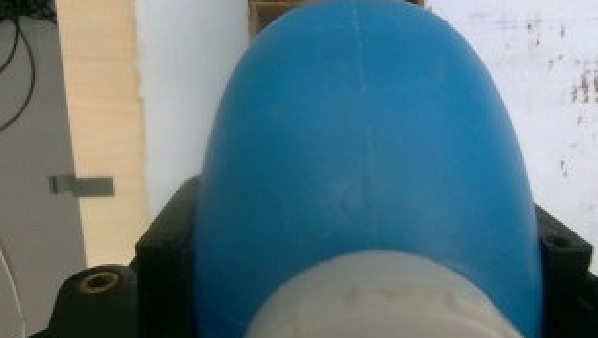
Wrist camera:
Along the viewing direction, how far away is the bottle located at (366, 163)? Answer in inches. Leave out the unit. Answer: 2.8
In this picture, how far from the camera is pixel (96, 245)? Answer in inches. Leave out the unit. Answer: 18.6
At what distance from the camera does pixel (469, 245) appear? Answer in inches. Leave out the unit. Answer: 2.8
